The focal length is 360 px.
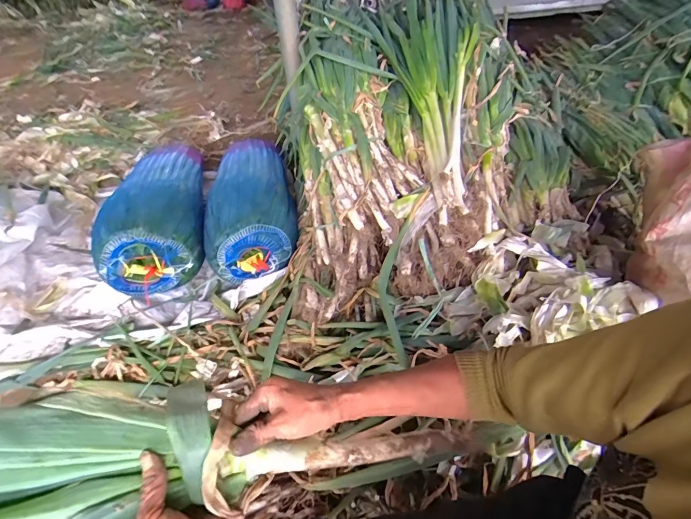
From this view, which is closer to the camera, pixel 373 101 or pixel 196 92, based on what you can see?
pixel 373 101

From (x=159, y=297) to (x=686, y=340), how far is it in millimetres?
1153

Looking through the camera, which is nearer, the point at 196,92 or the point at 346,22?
the point at 346,22

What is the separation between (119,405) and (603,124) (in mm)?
1460

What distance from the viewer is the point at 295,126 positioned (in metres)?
1.138

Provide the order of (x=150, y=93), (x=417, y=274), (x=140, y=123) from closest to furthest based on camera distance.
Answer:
(x=417, y=274)
(x=140, y=123)
(x=150, y=93)

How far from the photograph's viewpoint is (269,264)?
1038mm

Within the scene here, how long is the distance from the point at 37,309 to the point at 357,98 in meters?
1.098

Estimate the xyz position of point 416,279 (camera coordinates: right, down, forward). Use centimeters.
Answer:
(18.3, 5.1, 92.2)

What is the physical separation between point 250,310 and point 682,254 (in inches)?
37.78

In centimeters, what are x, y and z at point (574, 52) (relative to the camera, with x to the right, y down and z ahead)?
(88.8, -80.5, 139.5)

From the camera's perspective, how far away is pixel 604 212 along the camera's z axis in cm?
107.0

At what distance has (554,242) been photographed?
880 millimetres

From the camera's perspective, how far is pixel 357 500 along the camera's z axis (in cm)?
69.3

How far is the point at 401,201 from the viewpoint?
87.7 centimetres

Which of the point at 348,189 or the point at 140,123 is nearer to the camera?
the point at 348,189

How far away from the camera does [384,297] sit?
945 millimetres

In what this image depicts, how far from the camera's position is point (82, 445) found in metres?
0.321

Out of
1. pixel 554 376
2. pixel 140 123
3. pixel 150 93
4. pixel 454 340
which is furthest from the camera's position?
pixel 150 93

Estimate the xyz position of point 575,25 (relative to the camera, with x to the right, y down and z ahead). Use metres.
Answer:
(1.009, -1.027, 1.578)

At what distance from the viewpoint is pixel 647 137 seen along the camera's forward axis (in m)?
1.155

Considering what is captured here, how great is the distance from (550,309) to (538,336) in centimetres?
6.9

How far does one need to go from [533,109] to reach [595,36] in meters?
0.641
